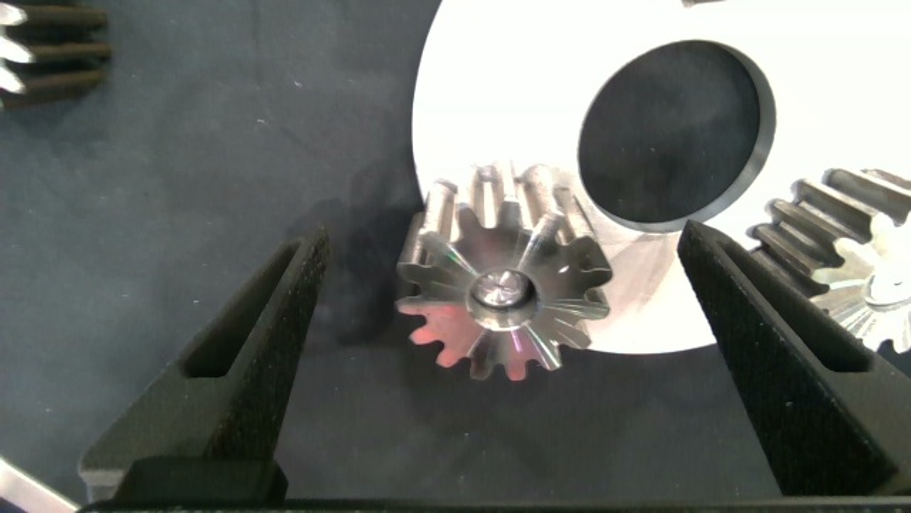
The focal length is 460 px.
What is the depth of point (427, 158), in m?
0.128
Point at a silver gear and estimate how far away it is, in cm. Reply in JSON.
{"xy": [504, 262], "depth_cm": 10.0}
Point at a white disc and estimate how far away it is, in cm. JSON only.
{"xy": [523, 57], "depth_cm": 11.5}
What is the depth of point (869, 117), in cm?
11.8
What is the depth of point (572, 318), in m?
0.106
